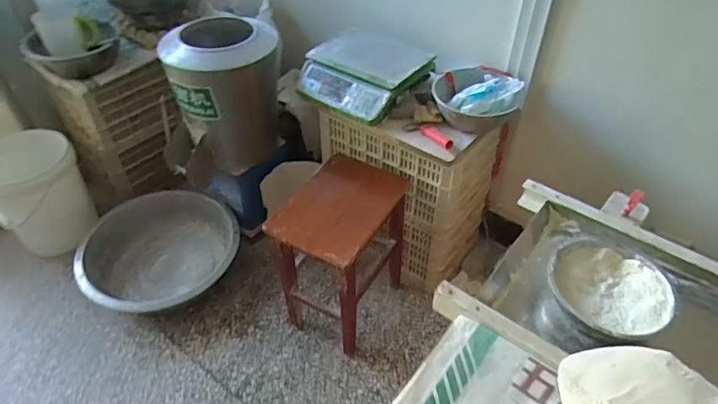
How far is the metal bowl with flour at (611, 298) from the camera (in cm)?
106.0
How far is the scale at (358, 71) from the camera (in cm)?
152.2
